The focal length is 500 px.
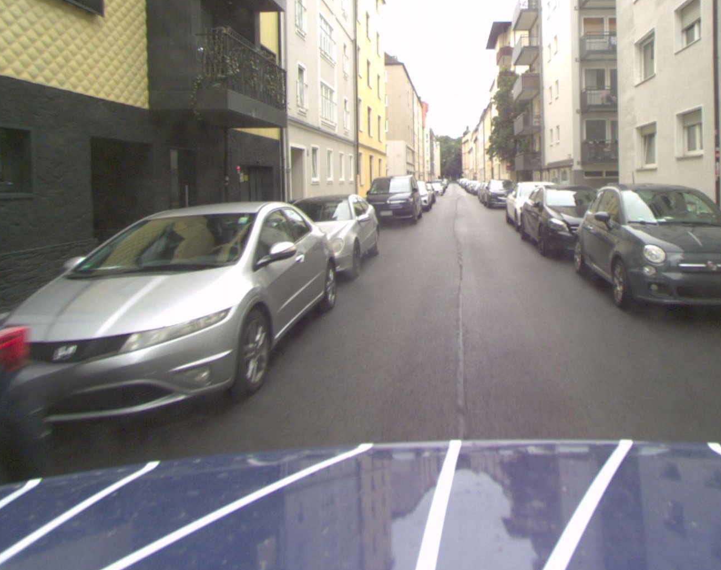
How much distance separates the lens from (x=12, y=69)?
706 cm

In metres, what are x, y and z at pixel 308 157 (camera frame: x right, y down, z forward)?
(-1.86, -4.91, 19.54)

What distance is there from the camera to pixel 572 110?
24.3 metres

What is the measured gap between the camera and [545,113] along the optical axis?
31.8 meters

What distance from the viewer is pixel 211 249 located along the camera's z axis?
6.63 metres

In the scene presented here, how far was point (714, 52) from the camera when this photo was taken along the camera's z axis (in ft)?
31.1

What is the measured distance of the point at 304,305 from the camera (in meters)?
5.66

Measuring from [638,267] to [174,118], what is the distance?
8484 millimetres

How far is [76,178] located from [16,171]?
38.2 inches

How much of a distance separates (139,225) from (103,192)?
0.90 meters

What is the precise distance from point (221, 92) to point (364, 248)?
3.92 meters

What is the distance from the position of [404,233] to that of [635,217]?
9.76 meters

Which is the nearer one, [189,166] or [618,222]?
[618,222]

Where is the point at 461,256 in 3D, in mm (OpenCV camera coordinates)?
(2250, -606, 10843)

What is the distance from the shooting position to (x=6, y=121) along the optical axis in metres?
7.11

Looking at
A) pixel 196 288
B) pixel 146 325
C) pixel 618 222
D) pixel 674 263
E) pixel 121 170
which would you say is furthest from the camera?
pixel 121 170

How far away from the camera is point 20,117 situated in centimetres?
725

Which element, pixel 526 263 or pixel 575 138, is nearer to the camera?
pixel 526 263

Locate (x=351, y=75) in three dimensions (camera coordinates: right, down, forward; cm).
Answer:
(-43, -1144, 2674)

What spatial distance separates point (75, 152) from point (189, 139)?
3299mm

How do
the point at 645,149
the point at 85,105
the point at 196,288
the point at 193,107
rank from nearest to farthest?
the point at 196,288
the point at 85,105
the point at 193,107
the point at 645,149

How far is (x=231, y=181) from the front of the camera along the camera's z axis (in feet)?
43.8

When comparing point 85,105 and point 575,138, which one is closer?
point 85,105
